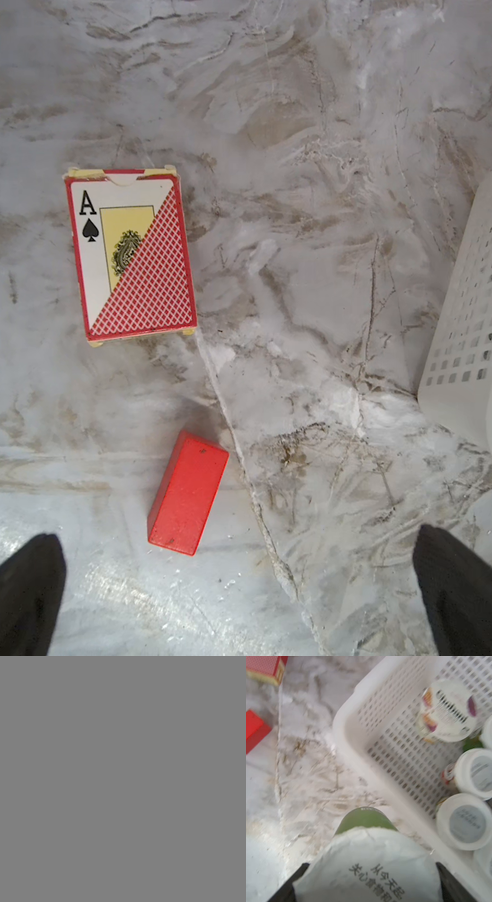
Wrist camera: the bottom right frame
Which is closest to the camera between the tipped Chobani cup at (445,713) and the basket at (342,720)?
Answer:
The basket sits closer.
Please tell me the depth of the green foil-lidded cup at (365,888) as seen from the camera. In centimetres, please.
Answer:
The camera is 6.9 centimetres from the green foil-lidded cup at (365,888).
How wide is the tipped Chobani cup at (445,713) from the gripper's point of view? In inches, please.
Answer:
Probably around 3.6 inches.
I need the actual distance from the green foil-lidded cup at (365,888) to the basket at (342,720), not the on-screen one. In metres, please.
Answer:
approx 0.161 metres
